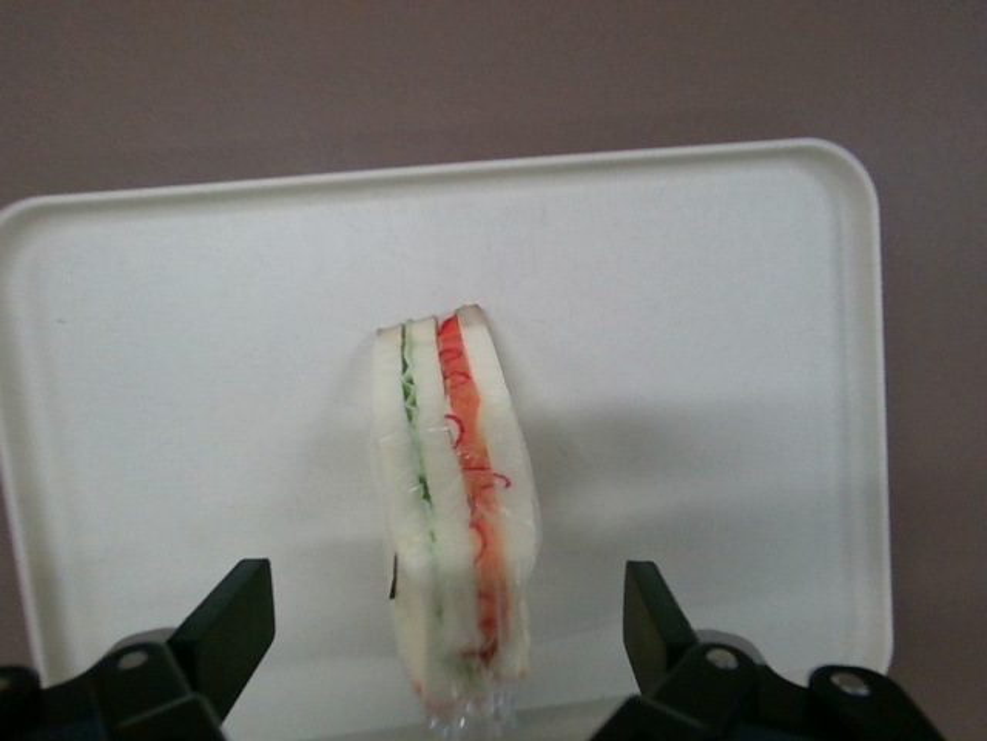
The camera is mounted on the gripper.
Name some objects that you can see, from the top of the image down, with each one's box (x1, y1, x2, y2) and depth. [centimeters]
1. white tray: [0, 140, 891, 741]; 26.9 cm
2. wrapped sandwich: [373, 306, 538, 729]; 18.6 cm

